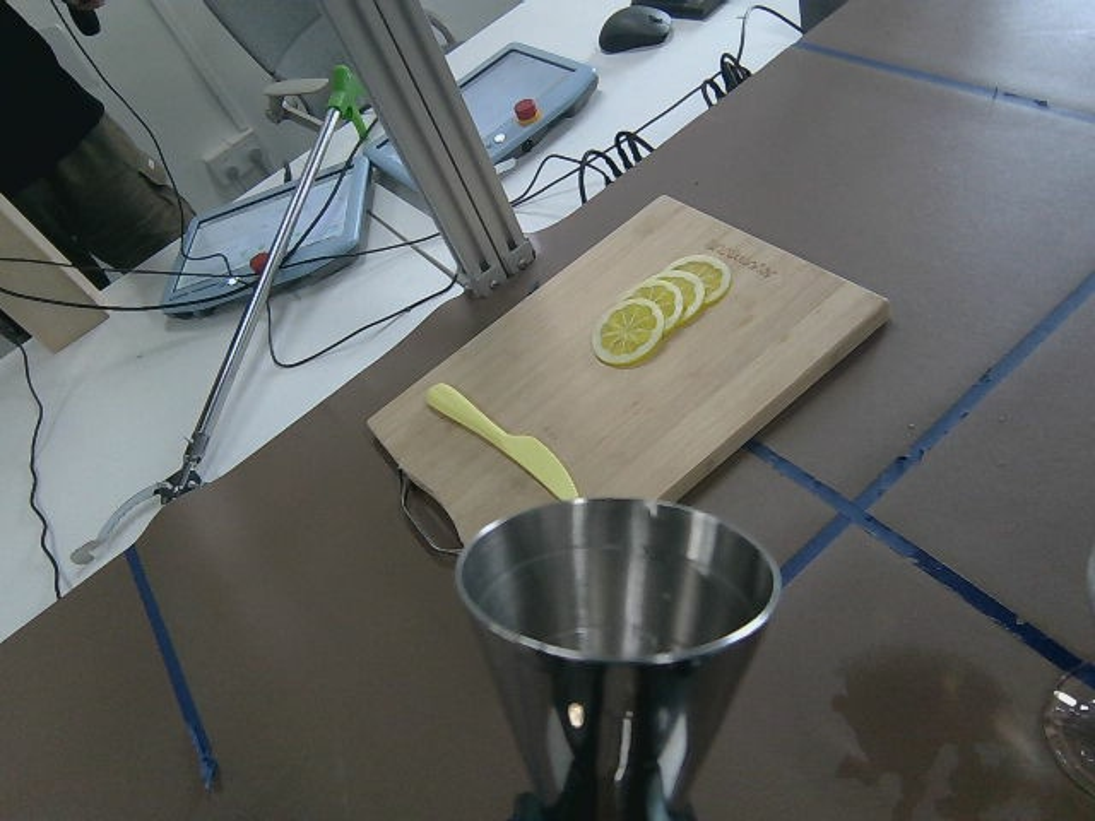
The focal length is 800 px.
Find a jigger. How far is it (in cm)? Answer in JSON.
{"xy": [621, 611], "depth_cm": 20.3}
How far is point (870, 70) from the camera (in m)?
0.747
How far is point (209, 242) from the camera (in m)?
1.117
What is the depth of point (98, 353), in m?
1.088
